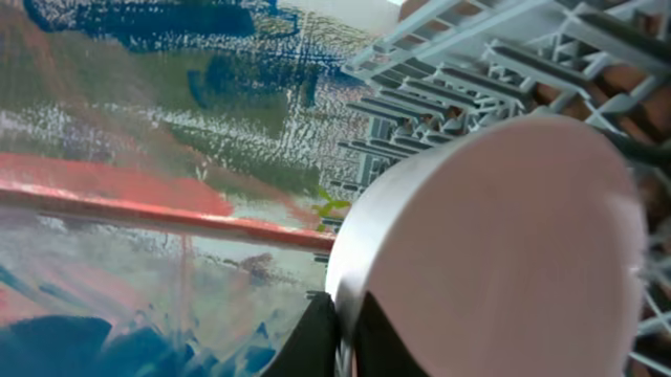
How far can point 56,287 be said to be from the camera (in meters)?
0.49

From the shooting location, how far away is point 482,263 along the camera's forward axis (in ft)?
0.38

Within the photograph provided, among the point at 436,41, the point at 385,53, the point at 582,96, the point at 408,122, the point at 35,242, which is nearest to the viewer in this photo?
the point at 582,96

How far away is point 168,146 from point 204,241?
0.16 meters

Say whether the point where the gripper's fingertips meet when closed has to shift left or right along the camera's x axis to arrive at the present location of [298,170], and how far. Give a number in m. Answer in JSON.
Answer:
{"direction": "left", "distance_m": 0.065}

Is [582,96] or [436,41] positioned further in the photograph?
[436,41]

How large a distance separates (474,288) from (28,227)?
1.936 feet

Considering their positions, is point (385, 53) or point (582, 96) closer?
point (582, 96)

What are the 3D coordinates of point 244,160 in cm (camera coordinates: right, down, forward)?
(-14.8, -4.6, 54.1)

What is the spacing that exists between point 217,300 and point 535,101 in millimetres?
526

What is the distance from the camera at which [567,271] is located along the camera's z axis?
0.385 feet

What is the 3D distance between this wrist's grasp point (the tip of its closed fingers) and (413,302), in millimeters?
35

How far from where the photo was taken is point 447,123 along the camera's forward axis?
1.156 feet

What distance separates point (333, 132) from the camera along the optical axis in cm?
57.5

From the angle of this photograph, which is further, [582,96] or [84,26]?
[84,26]

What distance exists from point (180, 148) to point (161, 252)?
165mm

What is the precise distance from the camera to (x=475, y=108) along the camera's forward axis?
12.61 inches

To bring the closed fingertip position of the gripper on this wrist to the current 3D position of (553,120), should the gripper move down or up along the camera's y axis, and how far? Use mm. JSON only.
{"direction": "up", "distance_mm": 54}

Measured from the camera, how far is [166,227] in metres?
0.52

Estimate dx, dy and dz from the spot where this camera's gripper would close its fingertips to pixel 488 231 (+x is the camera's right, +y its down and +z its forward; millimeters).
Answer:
(51, -20, 17)

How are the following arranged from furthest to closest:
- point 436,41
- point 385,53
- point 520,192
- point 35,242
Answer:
point 35,242 → point 385,53 → point 436,41 → point 520,192

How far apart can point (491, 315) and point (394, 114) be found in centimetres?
36.9

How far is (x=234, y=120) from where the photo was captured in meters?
0.53

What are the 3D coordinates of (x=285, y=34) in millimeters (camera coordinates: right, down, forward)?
(-82, -243, 529)

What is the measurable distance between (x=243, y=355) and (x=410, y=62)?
538 millimetres

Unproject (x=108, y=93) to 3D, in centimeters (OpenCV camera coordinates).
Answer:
(-32.1, -13.4, 47.1)

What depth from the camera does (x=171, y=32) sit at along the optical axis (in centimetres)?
48.4
